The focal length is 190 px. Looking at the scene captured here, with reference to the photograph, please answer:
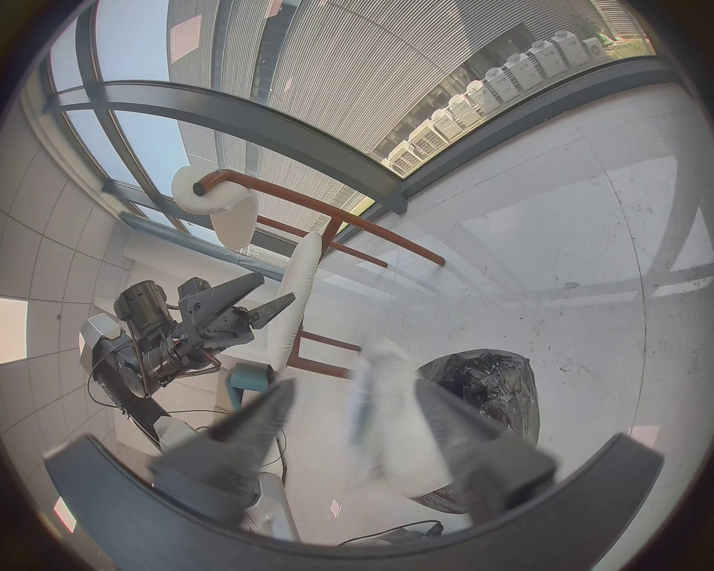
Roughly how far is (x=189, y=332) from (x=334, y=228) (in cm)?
40.9

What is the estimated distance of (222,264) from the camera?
242.9 centimetres

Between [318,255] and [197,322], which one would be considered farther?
[318,255]

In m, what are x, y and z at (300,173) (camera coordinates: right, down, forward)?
(-0.314, -0.636, 0.963)

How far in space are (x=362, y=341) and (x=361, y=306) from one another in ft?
0.64

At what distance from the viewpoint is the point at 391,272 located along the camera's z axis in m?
0.88

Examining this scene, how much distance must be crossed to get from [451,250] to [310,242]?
1.493ft

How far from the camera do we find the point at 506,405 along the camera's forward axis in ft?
0.52

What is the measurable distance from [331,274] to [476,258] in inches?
48.28

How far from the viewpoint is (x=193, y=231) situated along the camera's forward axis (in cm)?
214.0

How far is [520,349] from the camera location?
0.34 m

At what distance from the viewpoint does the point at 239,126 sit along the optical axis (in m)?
0.56

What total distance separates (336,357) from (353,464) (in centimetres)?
58.3

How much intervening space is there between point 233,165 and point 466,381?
1384mm

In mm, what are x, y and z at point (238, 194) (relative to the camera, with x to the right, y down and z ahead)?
(-254, -200, 353)

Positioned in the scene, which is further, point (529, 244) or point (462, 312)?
point (462, 312)

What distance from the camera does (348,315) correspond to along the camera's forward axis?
3.688 ft

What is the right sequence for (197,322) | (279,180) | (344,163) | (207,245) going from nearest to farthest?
(197,322)
(344,163)
(279,180)
(207,245)

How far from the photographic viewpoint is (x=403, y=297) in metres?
0.75

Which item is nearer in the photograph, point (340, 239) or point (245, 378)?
point (340, 239)

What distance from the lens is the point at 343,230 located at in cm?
152.6

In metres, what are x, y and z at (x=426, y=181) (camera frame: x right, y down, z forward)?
(0.317, -0.469, 0.768)

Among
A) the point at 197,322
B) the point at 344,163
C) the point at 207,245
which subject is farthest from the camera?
the point at 207,245
